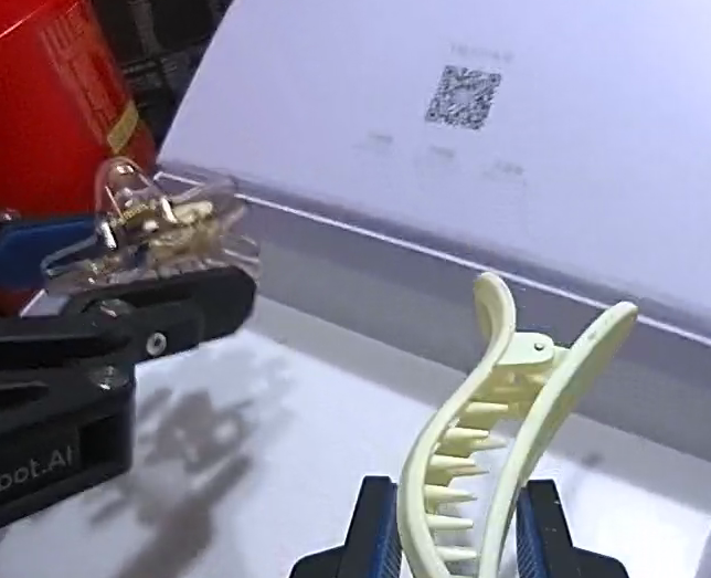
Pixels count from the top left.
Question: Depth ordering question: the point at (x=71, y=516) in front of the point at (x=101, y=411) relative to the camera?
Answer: no

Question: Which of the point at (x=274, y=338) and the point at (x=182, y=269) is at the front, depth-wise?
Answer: the point at (x=182, y=269)

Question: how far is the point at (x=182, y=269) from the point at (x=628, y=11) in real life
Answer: approximately 142mm

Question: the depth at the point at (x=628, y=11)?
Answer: approximately 172mm

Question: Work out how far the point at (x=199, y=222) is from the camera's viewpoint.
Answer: approximately 173mm

